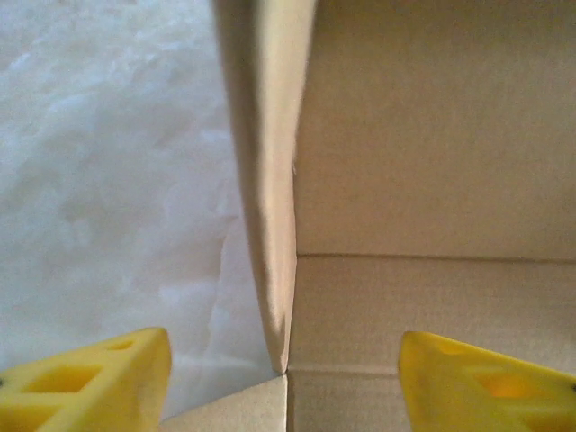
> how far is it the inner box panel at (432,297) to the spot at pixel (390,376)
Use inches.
Approx. 1.4 in.
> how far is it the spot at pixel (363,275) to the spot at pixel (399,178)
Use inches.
Approx. 2.1 in.
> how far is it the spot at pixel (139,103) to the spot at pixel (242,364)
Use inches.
Approx. 6.1 in.
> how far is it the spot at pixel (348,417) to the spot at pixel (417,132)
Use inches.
Approx. 3.8 in.
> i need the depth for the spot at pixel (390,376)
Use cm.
Approx. 12.6 cm.
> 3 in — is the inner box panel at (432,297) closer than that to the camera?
No.
